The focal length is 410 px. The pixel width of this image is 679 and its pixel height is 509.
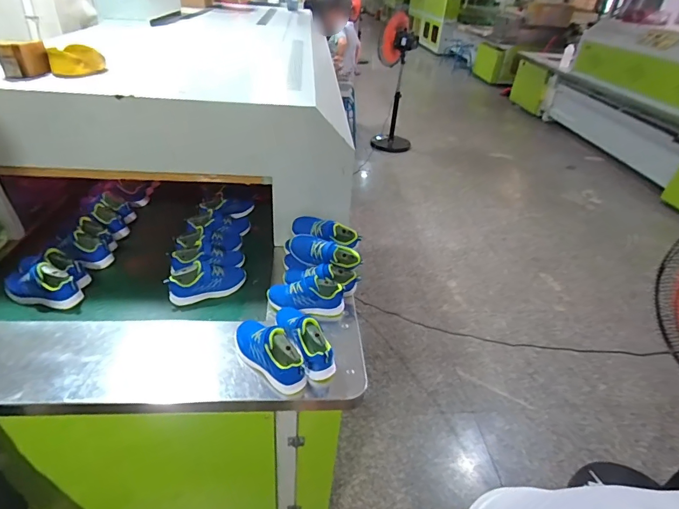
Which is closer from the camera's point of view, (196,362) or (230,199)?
(196,362)

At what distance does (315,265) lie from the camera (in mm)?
1178

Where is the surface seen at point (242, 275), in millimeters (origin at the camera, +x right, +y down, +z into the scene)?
(-299, 64, 1264)

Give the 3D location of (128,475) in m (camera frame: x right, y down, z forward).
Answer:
(-0.618, 0.648, 1.197)

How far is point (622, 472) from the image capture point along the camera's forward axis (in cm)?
152.6

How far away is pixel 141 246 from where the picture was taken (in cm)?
140.2

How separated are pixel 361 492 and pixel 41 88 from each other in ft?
5.40

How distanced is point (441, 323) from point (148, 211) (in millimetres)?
1638

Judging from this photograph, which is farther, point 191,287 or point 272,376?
point 191,287

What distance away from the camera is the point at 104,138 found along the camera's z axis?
4.231 ft

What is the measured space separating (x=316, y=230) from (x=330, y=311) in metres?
0.25

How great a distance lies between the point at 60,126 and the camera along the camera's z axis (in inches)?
48.22

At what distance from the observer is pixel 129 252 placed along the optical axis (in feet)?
4.48

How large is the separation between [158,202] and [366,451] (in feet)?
4.16

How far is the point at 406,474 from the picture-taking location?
5.078ft

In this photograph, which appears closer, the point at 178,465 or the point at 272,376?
the point at 272,376

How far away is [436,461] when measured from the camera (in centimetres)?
162.1

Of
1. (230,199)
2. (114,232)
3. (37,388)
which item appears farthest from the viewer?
(230,199)

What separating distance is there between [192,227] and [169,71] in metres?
0.61

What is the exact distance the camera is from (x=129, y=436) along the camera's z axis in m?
1.15

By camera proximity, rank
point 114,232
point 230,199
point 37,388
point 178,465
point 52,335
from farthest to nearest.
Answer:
point 230,199 → point 114,232 → point 178,465 → point 52,335 → point 37,388

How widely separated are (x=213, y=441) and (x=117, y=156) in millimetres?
946

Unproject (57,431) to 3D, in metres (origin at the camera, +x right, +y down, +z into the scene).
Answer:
(-0.739, 0.464, 1.071)
